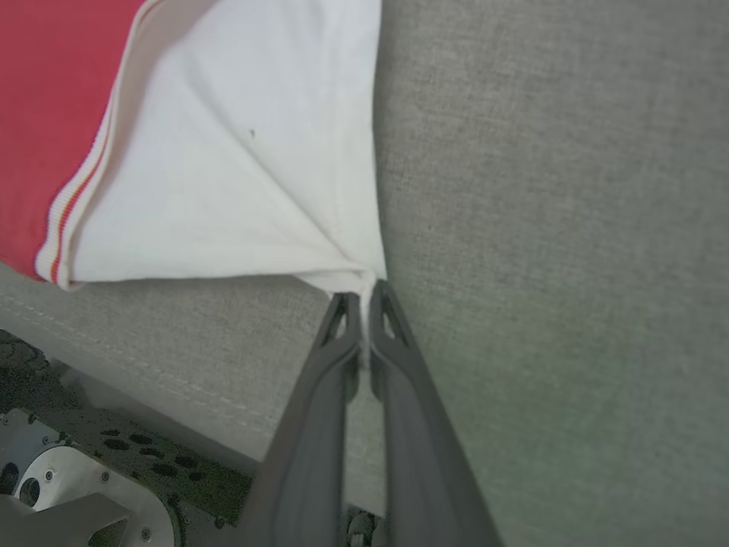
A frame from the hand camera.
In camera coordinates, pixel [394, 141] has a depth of 12.7cm.
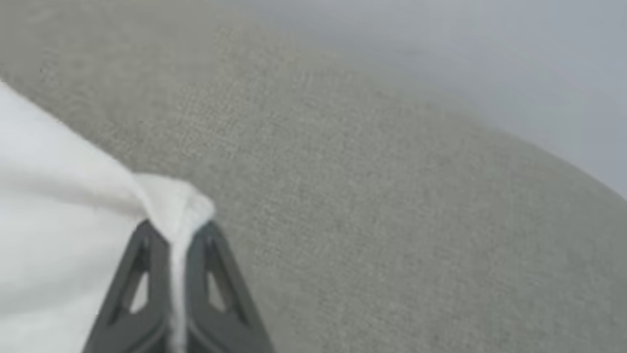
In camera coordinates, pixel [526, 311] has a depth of 32.4cm.
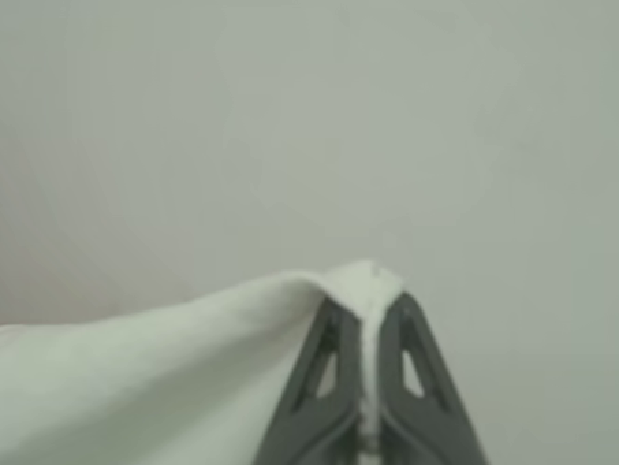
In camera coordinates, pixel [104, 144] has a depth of 37.6cm.
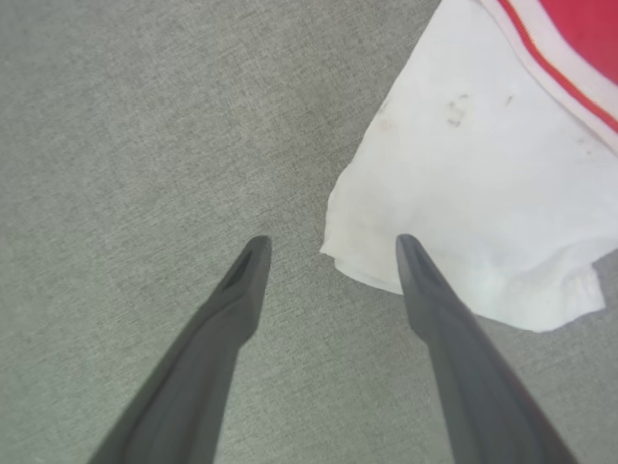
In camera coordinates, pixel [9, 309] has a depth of 16.7cm.
